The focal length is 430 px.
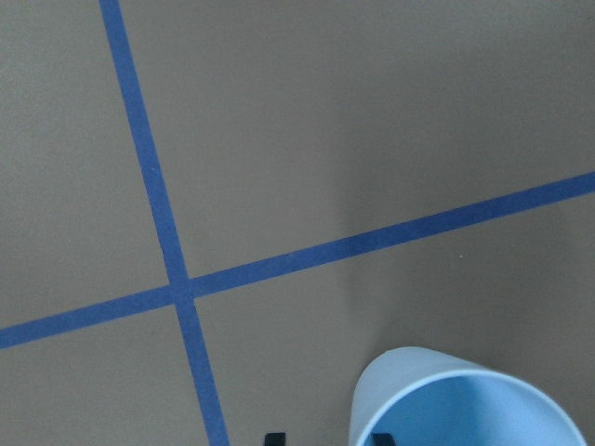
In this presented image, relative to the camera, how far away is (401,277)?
220 mm

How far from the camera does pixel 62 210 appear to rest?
225 millimetres

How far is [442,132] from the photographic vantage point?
222 mm

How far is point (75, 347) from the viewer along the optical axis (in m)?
0.22

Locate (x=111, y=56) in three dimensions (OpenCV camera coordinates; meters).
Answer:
(-0.098, -0.089, 0.227)

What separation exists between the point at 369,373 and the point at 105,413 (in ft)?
0.45

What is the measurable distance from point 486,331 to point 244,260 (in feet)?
0.42

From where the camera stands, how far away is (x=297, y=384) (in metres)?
0.22

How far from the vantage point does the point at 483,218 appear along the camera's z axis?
220mm

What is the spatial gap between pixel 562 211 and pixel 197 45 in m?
0.21

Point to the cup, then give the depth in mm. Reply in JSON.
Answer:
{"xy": [464, 402], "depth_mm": 211}

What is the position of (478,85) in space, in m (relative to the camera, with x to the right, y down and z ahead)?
(0.093, -0.072, 0.222)

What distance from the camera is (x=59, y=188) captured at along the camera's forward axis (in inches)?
8.86

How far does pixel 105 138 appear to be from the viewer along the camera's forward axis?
225mm

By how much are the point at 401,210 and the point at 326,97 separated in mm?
70
